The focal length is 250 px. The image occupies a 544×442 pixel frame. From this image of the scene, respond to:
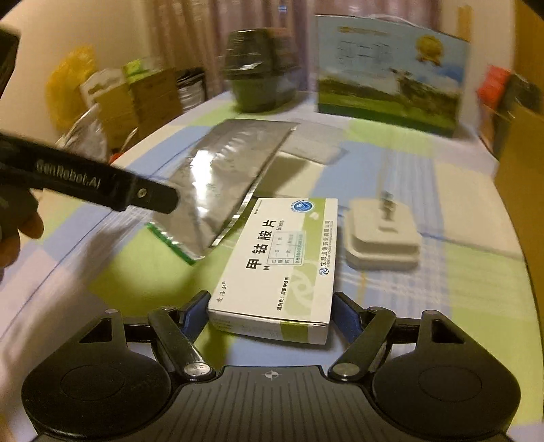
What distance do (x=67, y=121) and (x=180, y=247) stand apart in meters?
1.449

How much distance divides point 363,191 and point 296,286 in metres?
0.167

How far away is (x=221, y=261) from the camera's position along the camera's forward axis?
20.0 cm

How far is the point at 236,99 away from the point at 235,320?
45.2 cm

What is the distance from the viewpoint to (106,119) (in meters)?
0.900

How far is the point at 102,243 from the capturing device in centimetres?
22.6

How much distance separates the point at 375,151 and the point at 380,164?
0.118 feet

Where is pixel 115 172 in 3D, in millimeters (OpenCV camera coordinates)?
(-74, -30, 104)

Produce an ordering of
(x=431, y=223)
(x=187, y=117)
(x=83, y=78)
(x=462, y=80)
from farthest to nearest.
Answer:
1. (x=83, y=78)
2. (x=187, y=117)
3. (x=462, y=80)
4. (x=431, y=223)

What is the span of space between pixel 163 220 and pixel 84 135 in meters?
0.962

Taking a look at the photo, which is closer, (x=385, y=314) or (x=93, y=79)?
(x=385, y=314)

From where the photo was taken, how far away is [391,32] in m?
0.277

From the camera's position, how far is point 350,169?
28.8 cm

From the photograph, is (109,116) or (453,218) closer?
(453,218)

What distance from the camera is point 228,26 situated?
3.551 feet

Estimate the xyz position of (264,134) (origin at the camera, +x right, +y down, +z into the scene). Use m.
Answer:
(-0.006, -0.103, 0.247)

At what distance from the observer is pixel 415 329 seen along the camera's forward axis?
0.078m

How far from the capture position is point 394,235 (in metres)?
0.174

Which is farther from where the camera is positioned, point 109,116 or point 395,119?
point 109,116

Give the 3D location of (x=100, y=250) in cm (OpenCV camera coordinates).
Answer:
(-17.4, 1.5, 21.9)

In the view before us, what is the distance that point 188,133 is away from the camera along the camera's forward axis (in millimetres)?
409

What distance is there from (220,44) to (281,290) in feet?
5.190

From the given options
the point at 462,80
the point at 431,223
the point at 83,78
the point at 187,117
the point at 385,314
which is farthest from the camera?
the point at 83,78
